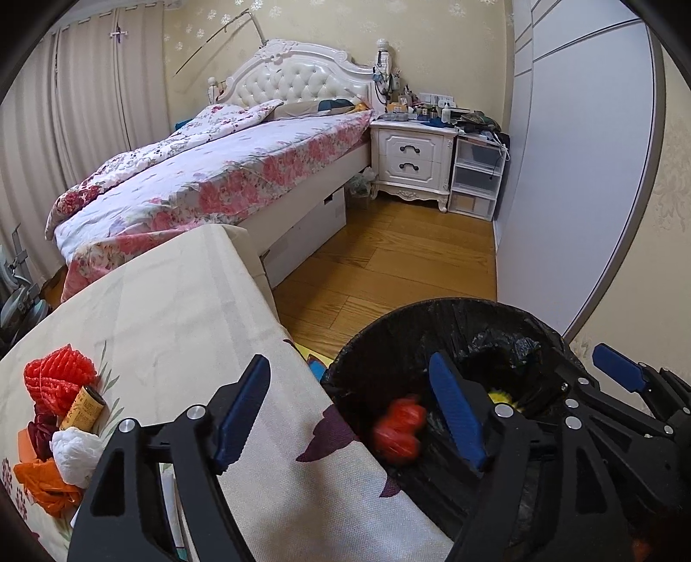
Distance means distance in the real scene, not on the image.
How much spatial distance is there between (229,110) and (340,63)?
103.6 cm

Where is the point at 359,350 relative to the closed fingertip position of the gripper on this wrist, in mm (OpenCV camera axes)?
(10, 26, 132)

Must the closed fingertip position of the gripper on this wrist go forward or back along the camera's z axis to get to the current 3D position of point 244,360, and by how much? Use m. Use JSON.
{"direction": "forward", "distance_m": 0.031}

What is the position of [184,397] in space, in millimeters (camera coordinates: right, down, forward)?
(-109, 71, 140)

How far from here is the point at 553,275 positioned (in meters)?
0.493

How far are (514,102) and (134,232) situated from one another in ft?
6.334

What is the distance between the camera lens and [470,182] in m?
1.468

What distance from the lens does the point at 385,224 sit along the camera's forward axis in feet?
4.987

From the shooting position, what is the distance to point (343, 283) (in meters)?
1.169

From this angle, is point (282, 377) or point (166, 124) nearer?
point (282, 377)

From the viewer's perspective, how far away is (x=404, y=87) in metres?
1.480

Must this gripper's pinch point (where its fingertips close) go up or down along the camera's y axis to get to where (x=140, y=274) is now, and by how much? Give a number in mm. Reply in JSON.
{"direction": "up", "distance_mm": 53}

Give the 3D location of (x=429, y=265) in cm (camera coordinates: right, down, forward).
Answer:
(39.0, -11.9, 123.9)

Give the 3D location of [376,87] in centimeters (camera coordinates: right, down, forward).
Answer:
(19.9, -146.9, 150.3)

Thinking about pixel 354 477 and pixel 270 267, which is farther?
pixel 270 267

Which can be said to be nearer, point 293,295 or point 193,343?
point 193,343

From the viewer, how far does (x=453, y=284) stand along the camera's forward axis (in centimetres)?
114.0

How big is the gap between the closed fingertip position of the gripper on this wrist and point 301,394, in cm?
4.0

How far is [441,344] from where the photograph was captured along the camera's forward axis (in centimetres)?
28.4

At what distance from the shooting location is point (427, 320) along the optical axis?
0.288 meters

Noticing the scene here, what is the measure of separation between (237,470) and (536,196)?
100.1 cm

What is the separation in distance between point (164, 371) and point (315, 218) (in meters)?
1.155

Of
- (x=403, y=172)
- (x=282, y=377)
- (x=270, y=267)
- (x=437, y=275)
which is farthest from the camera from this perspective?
(x=403, y=172)

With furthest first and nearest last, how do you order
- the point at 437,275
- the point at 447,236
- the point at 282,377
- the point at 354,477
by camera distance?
the point at 447,236 → the point at 437,275 → the point at 282,377 → the point at 354,477

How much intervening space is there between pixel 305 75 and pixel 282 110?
1.458 feet

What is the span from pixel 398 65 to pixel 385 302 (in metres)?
1.741

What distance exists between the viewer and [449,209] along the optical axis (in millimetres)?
1636
